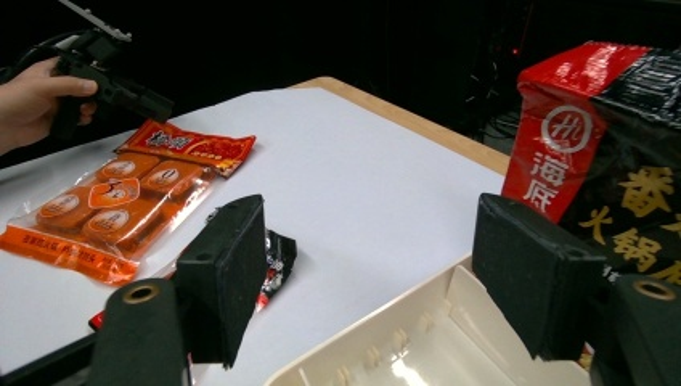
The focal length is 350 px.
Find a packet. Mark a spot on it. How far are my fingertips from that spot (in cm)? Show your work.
Where the fingertips would meet: at (367, 213), depth ≈ 11.2 cm
Packet: at (90, 232), depth ≈ 34.7 cm
Forward = object depth - fingertip depth = 34.7 - 11.2 = 23.5 cm
Right of the fingertips ≈ -25.8 cm
Down from the fingertips ≈ 3.3 cm
Total distance = √(forward² + right² + down²) = √(23.5² + (-25.8)² + 3.3²) = 35.1 cm
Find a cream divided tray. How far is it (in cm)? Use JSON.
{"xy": [439, 338], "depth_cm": 26.9}
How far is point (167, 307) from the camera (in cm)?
6.0
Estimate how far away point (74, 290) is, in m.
0.316
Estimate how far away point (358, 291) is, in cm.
30.9
